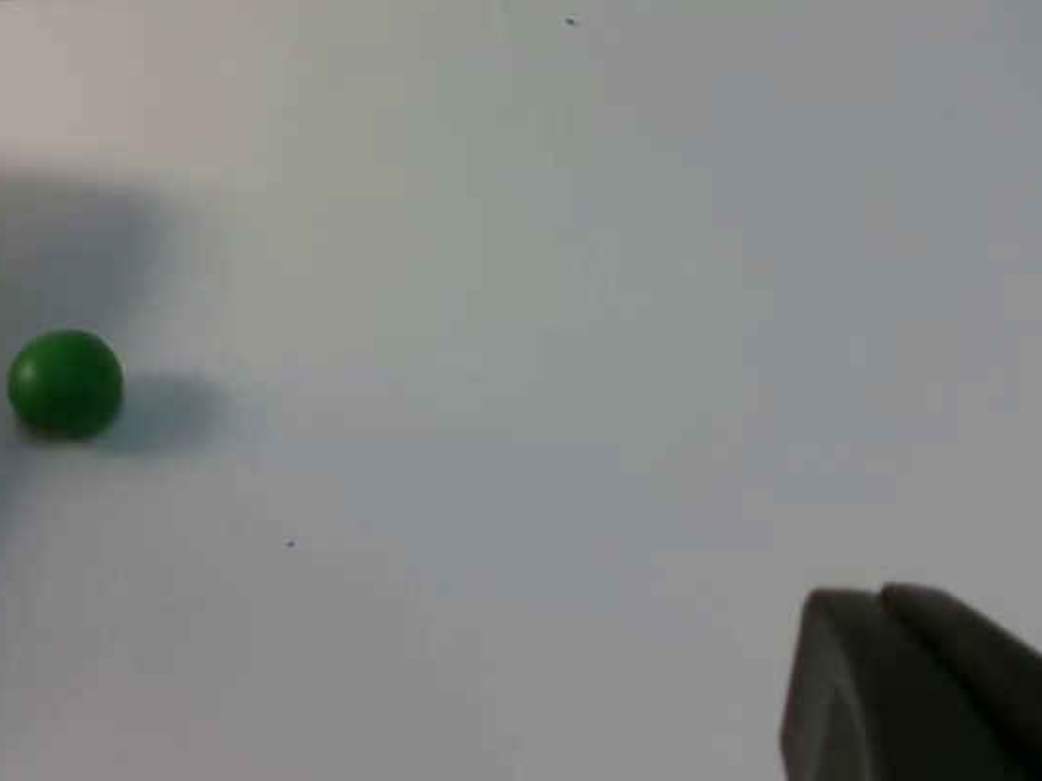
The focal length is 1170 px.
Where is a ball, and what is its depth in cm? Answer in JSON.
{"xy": [64, 382], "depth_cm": 45.7}
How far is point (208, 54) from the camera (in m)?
0.662
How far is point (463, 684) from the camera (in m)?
0.401
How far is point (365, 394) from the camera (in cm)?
49.0
